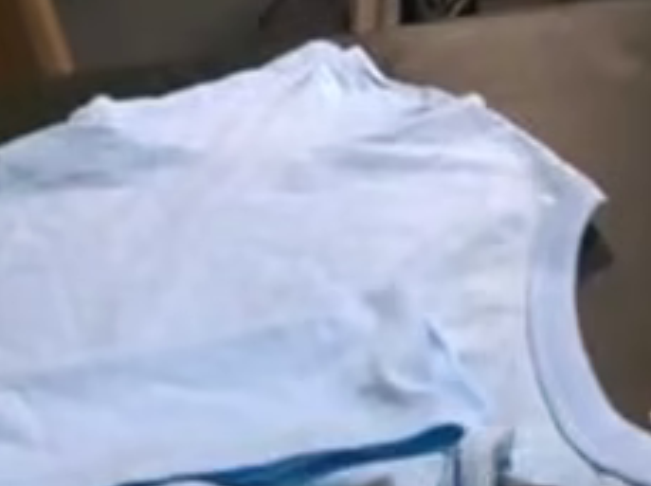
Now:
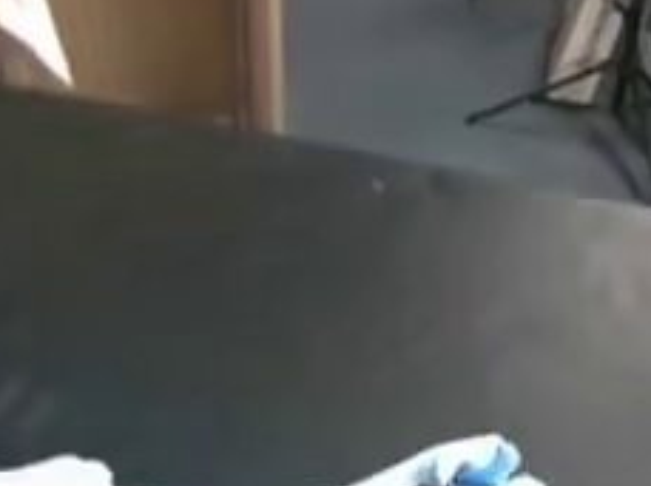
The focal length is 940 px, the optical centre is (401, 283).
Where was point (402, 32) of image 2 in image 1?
hidden
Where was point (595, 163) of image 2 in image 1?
hidden
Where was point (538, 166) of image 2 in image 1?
hidden
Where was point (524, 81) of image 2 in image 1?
hidden
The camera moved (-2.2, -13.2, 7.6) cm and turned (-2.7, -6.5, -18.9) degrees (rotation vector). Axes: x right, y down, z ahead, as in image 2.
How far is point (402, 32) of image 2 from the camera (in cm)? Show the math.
In image 1: hidden, so can't triangulate
Depth ≈ 299.9 cm
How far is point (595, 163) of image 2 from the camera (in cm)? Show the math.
In image 1: hidden, so can't triangulate
Depth ≈ 234.9 cm
